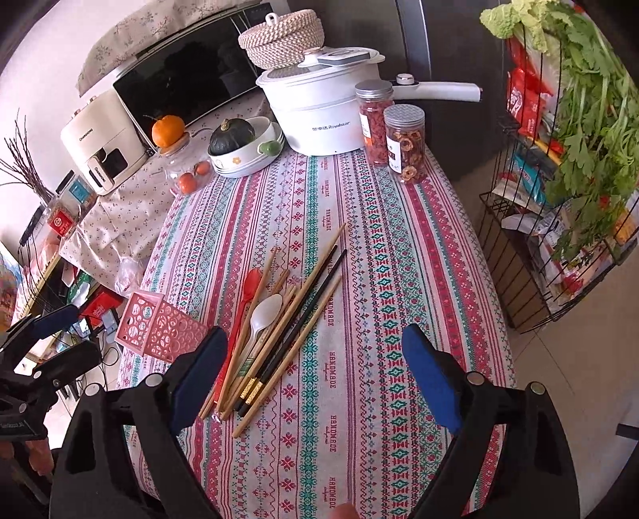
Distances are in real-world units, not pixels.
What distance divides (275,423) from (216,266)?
0.826 feet

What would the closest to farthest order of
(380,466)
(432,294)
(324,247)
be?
(380,466) < (432,294) < (324,247)

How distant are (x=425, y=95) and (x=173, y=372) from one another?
20.45 inches

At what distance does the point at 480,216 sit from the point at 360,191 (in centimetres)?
30.2

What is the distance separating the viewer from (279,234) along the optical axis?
370 mm

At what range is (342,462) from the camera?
0.18 metres

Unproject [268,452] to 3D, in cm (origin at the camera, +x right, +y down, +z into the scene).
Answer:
(-5.1, 20.4, 20.5)

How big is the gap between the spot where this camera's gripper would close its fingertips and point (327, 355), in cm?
14.0

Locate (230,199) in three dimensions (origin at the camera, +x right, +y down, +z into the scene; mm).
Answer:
(-166, -128, 453)

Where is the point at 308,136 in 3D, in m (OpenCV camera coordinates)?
(-0.012, -0.226, 0.395)

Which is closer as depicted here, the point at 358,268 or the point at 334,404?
the point at 334,404

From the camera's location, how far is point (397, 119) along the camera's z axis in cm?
26.6

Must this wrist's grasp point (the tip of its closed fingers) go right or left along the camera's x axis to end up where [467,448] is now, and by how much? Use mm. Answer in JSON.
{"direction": "right", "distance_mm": 38}

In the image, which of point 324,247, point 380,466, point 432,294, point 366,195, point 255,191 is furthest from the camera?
point 255,191

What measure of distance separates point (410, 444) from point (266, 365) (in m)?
0.18

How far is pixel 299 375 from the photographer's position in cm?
25.0

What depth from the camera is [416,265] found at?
0.922 ft

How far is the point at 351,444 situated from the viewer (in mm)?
191

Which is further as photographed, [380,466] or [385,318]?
[385,318]

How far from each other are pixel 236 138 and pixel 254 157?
0.187ft

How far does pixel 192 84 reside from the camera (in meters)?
0.44

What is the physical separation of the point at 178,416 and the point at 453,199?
38.8cm

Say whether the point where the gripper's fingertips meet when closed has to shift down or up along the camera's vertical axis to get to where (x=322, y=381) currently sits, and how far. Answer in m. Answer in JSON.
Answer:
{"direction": "down", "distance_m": 0.088}

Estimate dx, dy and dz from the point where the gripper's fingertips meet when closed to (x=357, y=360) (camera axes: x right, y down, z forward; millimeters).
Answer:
(44, 65, 113)

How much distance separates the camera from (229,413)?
237 mm

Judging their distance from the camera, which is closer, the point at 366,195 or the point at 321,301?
the point at 321,301

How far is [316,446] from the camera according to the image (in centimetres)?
19.9
